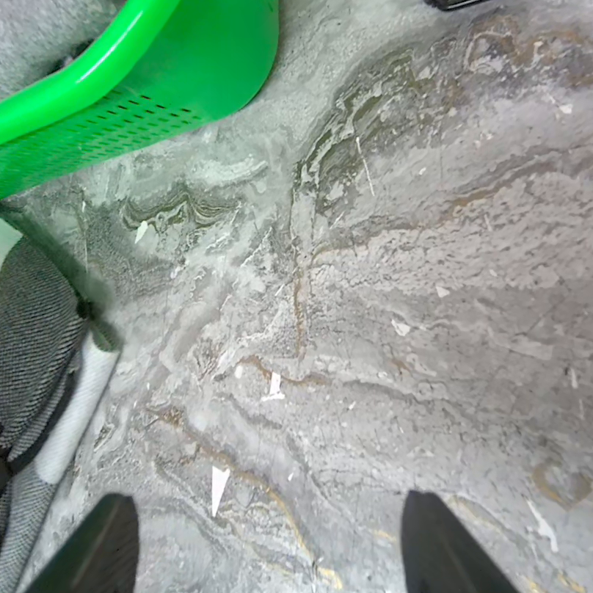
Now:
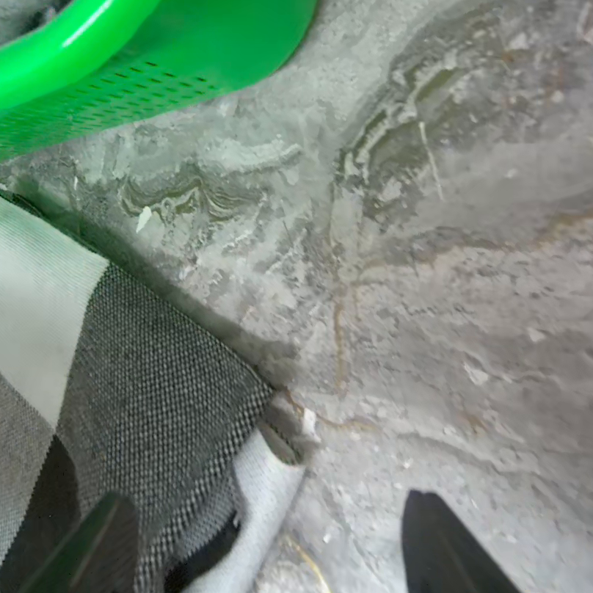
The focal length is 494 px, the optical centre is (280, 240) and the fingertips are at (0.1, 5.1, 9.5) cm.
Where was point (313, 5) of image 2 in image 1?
[275, 52]
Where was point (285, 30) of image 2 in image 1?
[252, 71]
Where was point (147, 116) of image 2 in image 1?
[145, 145]
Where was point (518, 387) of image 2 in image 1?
[431, 333]
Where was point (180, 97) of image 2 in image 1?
[170, 126]
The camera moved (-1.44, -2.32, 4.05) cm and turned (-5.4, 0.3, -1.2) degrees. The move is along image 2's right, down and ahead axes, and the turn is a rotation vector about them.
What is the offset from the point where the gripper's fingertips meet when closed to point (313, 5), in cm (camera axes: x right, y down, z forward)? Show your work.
Same point in image 1: (275, 52)
Lens distortion: small
Corrected for the turn = (275, 52) rotated by (5.4, -0.3, 1.2) degrees = (277, -4)
Disparity in x = 277 − 313 = -36 px
Pixels from centre = 277 − 280 = -3 px
Depth = (focal length × move right − pixels from centre × move ahead) ÷ disparity = (494 × (-1.44) − (-3) × 4.05) ÷ (-36) = (-711.36 − (-12.15)) ÷ (-36) = -699.21 ÷ (-36) = 19.4 cm
Right of the camera ≈ 1.3 cm
Down from the camera ≈ -8.6 cm
Offset = (right, down, depth) − fingertips = (1.3, -8.6, 19.4) − (0.1, 5.1, 9.5) = (1.2, -13.7, 9.9) cm
Is that point where the fingertips would close? no
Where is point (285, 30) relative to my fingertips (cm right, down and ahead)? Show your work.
Same point in image 1: (252, 71)
Lens distortion: small
Corrected for the turn = (252, 71) rotated by (5.4, -0.3, 1.2) degrees = (252, 16)
Disparity in x = 252 − 285 = -33 px
Pixels from centre = 252 − 280 = -28 px
Depth = (focal length × move right − pixels from centre × move ahead) ÷ disparity = (494 × (-1.44) − (-28) × 4.05) ÷ (-33) = (-711.36 − (-113.4)) ÷ (-33) = -597.96 ÷ (-33) = 18.1 cm
Right of the camera ≈ 0.2 cm
Down from the camera ≈ -7.2 cm
Offset = (right, down, depth) − fingertips = (0.2, -7.2, 18.1) − (0.1, 5.1, 9.5) = (0.1, -12.3, 8.6) cm
Is that point where the fingertips would close? no
